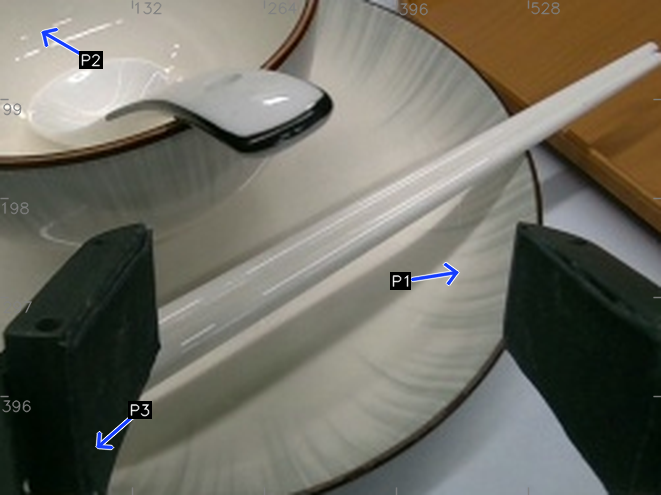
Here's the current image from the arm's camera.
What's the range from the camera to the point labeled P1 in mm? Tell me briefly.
Depth: 158 mm.
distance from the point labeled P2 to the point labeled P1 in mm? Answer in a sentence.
They're about 138 mm apart.
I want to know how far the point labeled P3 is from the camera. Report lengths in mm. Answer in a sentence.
The depth is 70 mm.
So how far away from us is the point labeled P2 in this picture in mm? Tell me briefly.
Approximately 159 mm.
